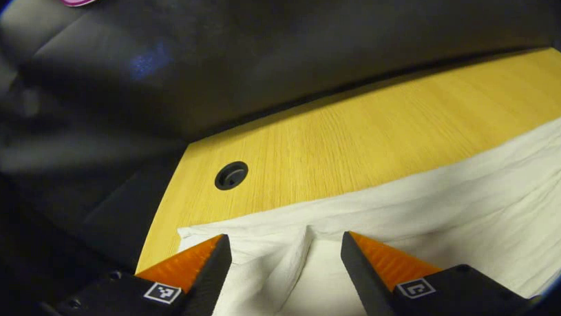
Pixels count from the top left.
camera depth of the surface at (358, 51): 24 centimeters
